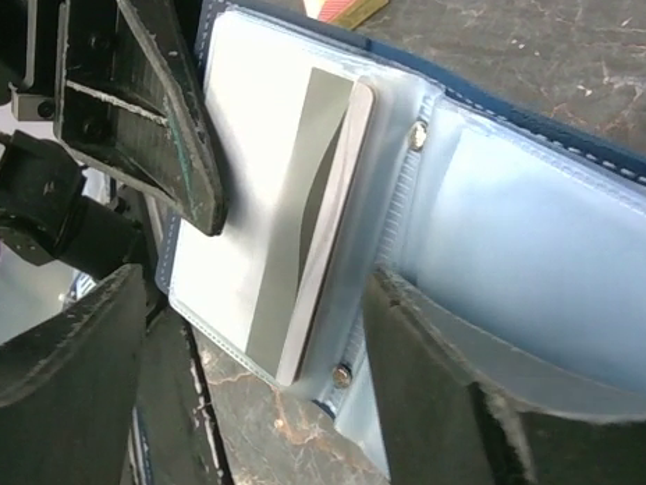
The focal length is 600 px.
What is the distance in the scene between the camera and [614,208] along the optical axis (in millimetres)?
111

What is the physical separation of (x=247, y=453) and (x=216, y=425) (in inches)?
1.44

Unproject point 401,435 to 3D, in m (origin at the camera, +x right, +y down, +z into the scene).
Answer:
(0.014, 0.035, 0.114)

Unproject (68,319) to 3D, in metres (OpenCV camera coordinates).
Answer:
(-0.045, 0.014, 0.102)

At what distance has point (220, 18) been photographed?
16.2 cm

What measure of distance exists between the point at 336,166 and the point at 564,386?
0.248 feet

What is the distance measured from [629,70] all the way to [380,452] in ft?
0.82

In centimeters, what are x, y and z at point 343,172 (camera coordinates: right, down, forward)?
(0.4, -1.6, 13.9)

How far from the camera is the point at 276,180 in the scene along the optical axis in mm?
154

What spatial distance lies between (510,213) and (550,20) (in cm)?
27.8

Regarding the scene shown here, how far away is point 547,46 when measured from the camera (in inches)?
13.74

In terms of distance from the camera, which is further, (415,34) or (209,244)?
(415,34)

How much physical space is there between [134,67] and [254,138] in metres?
0.06

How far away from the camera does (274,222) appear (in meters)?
0.16

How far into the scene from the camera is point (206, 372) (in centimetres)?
41.1

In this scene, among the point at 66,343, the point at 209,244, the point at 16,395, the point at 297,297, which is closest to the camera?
the point at 16,395

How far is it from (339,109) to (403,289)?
4.4 cm

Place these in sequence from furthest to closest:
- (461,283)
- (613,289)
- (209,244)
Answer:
(209,244) > (461,283) > (613,289)

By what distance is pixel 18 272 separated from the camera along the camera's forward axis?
0.71 meters

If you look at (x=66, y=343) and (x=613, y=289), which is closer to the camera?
(x=66, y=343)

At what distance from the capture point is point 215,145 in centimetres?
16.7

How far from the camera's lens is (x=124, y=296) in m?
0.12

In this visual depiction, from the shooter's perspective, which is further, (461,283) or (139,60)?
(139,60)
